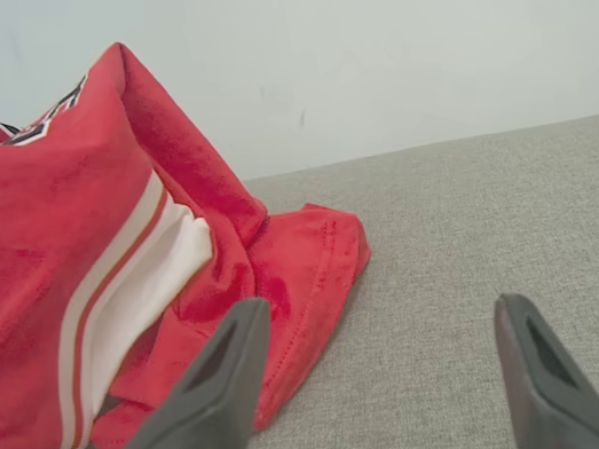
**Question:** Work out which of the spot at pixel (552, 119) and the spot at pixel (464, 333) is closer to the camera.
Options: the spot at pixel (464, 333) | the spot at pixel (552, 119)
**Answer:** the spot at pixel (464, 333)

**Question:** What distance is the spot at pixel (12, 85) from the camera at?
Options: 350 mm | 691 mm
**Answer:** 691 mm

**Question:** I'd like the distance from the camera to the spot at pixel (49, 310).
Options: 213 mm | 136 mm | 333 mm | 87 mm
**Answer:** 213 mm

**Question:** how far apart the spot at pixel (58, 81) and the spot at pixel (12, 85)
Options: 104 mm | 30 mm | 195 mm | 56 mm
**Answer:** 56 mm

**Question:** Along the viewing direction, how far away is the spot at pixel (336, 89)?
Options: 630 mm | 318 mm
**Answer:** 630 mm

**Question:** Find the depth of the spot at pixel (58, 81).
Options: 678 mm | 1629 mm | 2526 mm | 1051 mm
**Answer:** 678 mm

